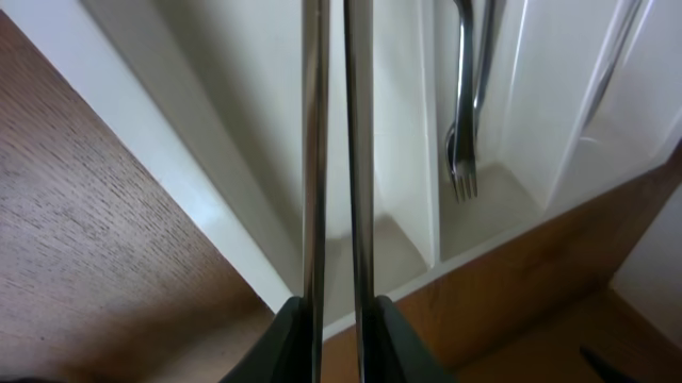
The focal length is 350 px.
Operator: In three-dimensional space, how far apart are the spot at (x=615, y=363) and the spot at (x=215, y=265) in cm? Return JSON.
Robot: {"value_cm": 82.4}
Operator: Would the spot at (x=502, y=159) be more than 13 cm from the camera in this shot? Return JSON.
Robot: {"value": true}
Operator: From the camera, how far is the spot at (x=484, y=356) in cm? Return JSON.
Robot: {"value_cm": 71.5}
Operator: Along the viewing direction, how far away is the spot at (x=174, y=96) in cm? Return JSON.
Robot: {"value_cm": 13.2}
